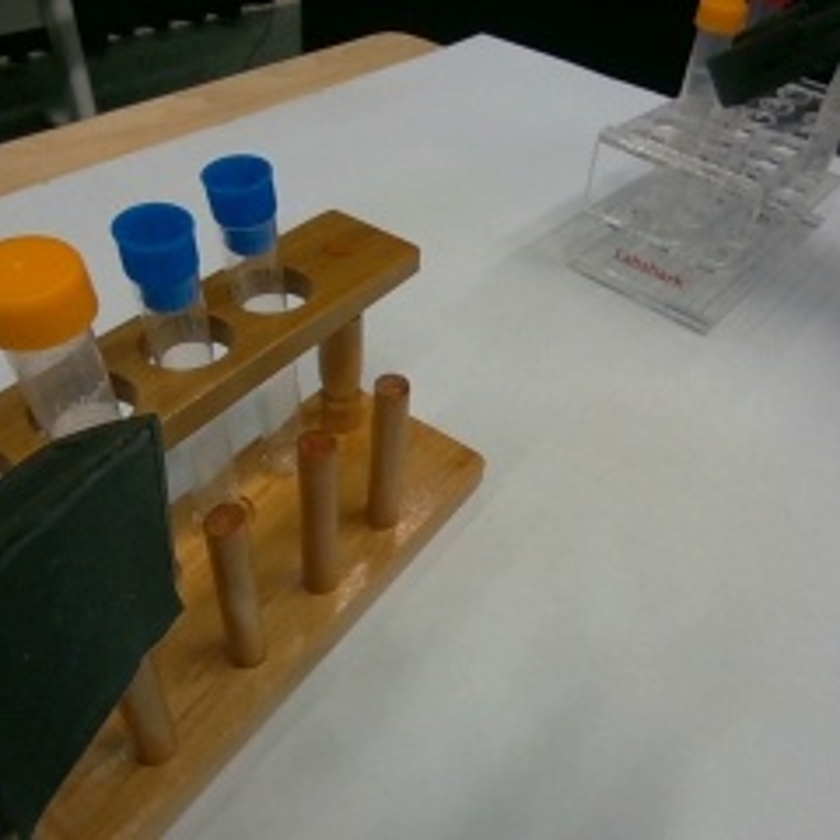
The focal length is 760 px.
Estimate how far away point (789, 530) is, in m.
0.28
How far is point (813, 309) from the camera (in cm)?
38.5
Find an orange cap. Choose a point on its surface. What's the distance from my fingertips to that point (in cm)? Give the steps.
Where the fingertips would meet: at (523, 471), depth ≈ 11.4 cm
Orange cap: at (22, 278), depth ≈ 13.3 cm
Ahead = object depth - fingertip depth = 13.3 - 11.4 = 1.9 cm
Right of the fingertips ≈ -8.6 cm
Down from the fingertips ≈ -3.3 cm
Straight-line distance = √(ahead² + right² + down²) = √(1.9² + (-8.6)² + (-3.3)²) = 9.4 cm
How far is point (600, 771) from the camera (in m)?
0.20
